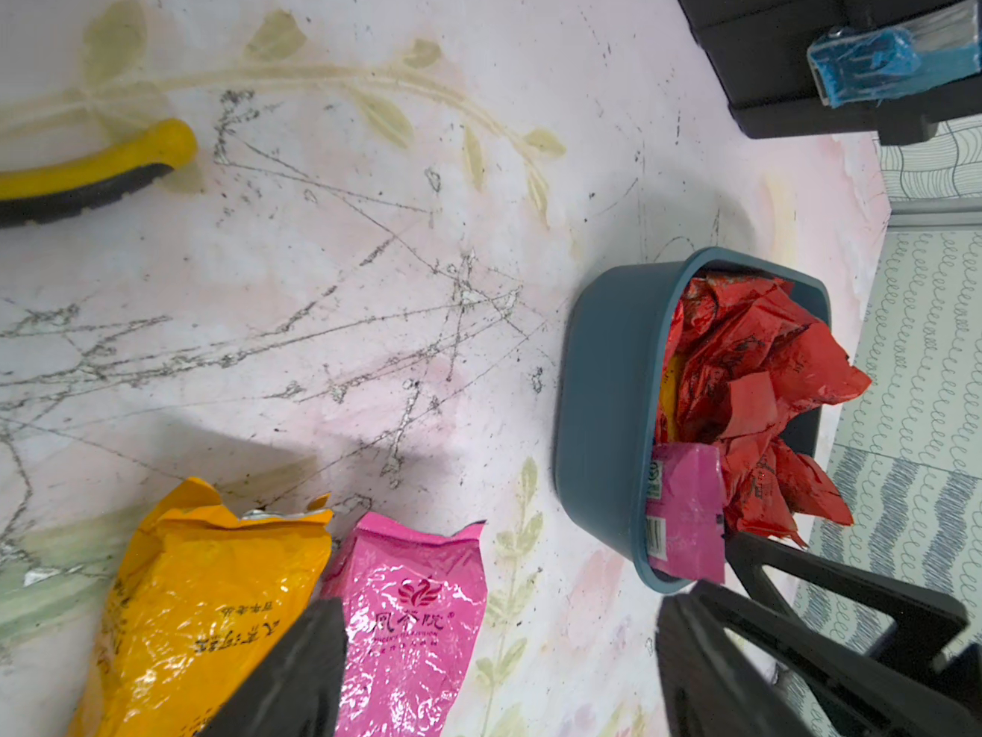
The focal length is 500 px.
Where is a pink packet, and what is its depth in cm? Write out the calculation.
Location: (687, 487)
Edges: (646, 512), (723, 513)
Span in pixels = √((723 − 646)² + (513 − 512)²) = 77 px
Actual span ≈ 3.3 cm
Depth = focal length × actual span / span in pixels = 500 × 3.3 / 77 = 21.4 cm
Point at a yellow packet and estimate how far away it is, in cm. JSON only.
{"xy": [215, 584], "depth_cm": 14.2}
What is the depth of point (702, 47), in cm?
32.8
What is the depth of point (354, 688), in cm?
17.5
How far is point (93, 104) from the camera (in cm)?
13.6
